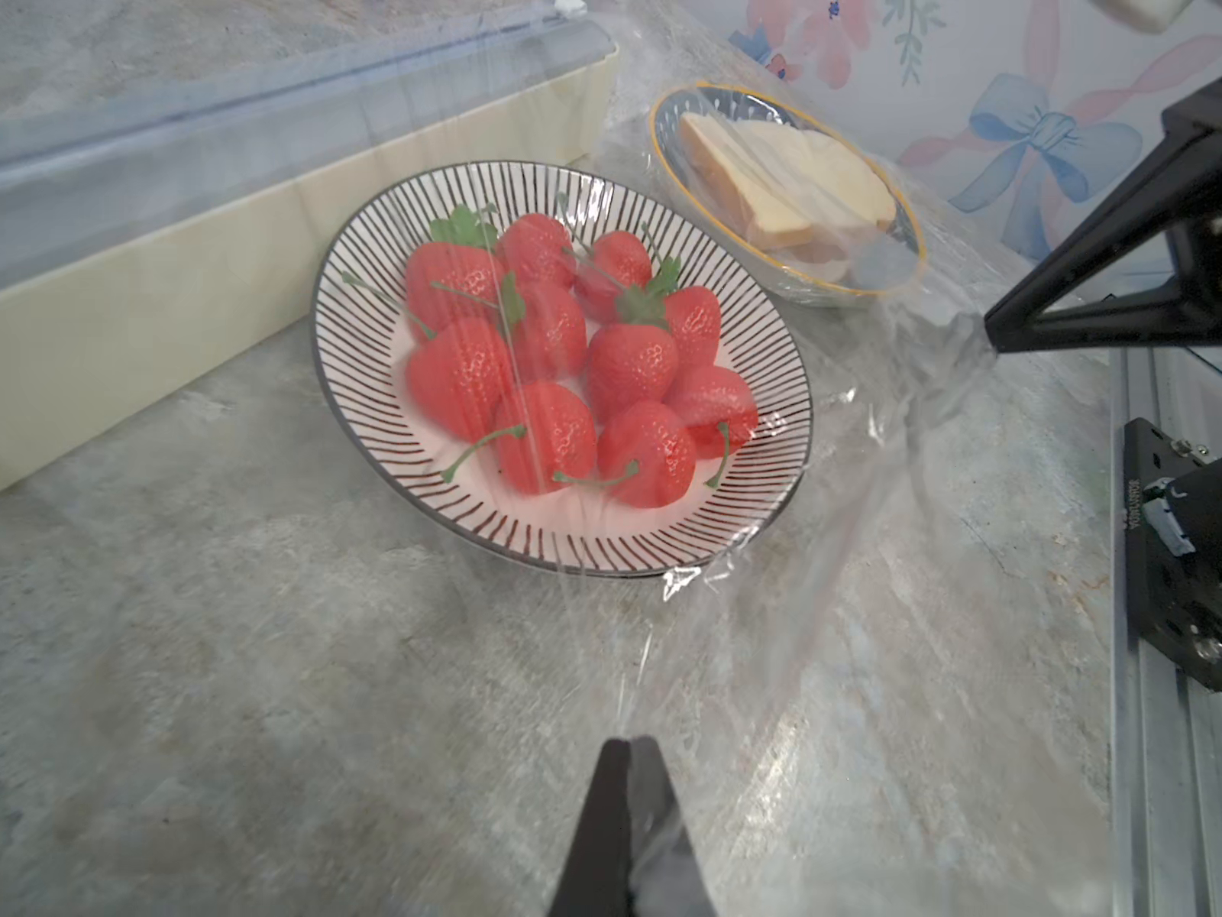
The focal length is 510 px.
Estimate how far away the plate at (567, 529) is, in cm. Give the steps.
Actual size ≈ 19.8 cm
Opposite edges: (328, 252), (795, 486)
Apparent size = √((795 − 328)² + (486 − 252)²) = 522 px
Depth = focal length × actual size ÷ apparent size = 510 × 19.8 ÷ 522 = 19.3 cm
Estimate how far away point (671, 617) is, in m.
0.20
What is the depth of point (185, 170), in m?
0.16
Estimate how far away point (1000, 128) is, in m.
0.51
